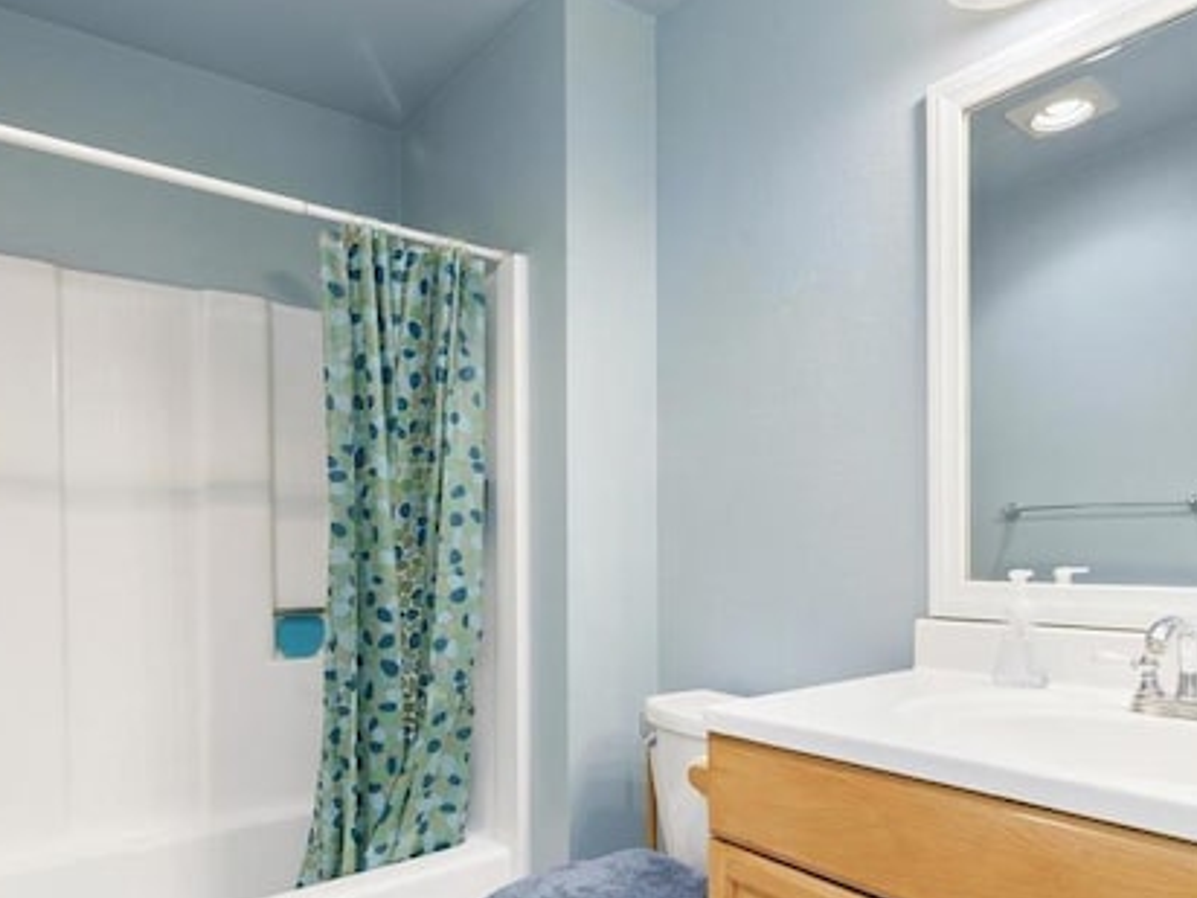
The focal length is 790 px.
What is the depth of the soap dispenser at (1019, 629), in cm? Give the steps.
Edge pixels: (1020, 568), (1020, 688)
Real span ≈ 18.7 cm
Apparent span = 688 - 568 = 120 px
Distance = focal length · real span / apparent span = 790 · 18.7 / 120 = 123.1 cm
